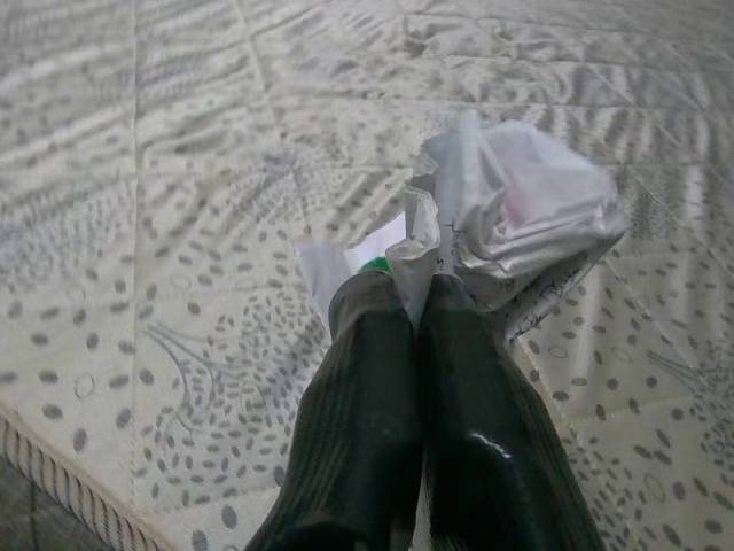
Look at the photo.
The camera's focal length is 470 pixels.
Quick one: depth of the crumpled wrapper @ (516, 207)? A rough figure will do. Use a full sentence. As far as I can tell, the crumpled wrapper @ (516, 207) is 0.11 m from the camera.
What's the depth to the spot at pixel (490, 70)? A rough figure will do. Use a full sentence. The camera sees the spot at pixel (490, 70) at a depth of 0.48 m.
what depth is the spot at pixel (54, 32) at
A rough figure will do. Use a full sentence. The spot at pixel (54, 32) has a depth from the camera of 0.39 m.
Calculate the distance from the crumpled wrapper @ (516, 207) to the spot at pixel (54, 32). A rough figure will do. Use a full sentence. From the crumpled wrapper @ (516, 207) to the spot at pixel (54, 32) it is 0.44 m.
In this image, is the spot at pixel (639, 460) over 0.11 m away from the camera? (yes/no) yes
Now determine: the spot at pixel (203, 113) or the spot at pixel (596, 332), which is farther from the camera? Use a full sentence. Of the two, the spot at pixel (203, 113) and the spot at pixel (596, 332), the farther is the spot at pixel (203, 113).
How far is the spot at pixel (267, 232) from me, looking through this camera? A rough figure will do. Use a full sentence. The camera sees the spot at pixel (267, 232) at a depth of 0.28 m.
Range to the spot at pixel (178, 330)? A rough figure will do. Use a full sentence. Relative to the camera, the spot at pixel (178, 330) sits at a depth of 0.23 m.
